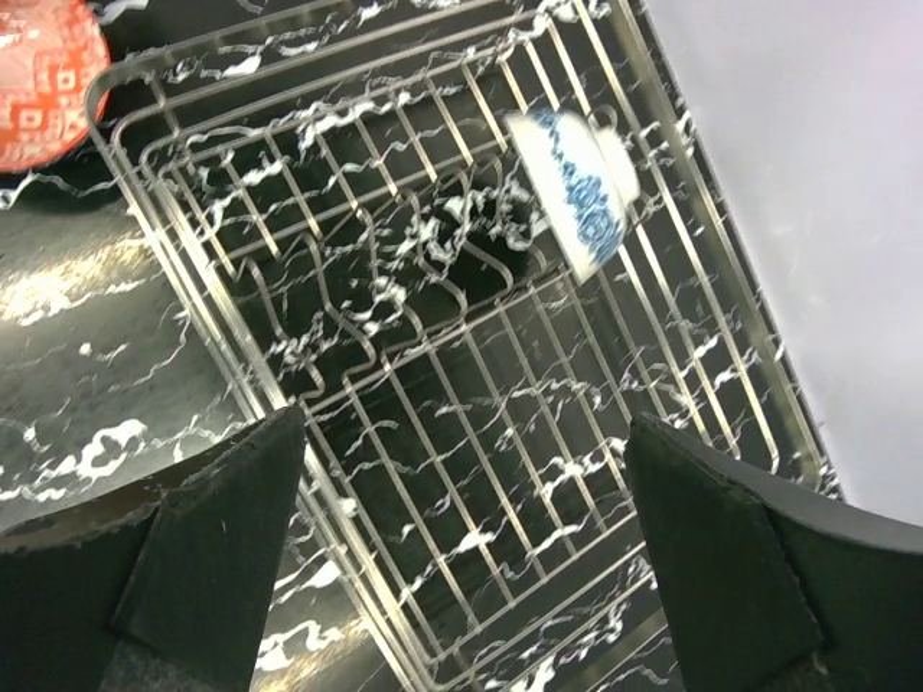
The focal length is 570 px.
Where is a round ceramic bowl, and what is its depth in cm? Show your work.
Pixel: (579, 165)
Endpoints: (554, 111), (616, 249)
Size in pixels = √((616 - 554)² + (249 - 111)²) = 151 px
Real size ≈ 8.9 cm
Distance = focal length × real size / size in pixels = 570 × 8.9 / 151 = 33.6 cm
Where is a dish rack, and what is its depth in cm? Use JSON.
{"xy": [312, 159], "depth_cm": 39.0}
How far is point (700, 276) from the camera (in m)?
0.499
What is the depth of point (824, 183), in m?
0.432
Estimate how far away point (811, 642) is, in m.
0.068
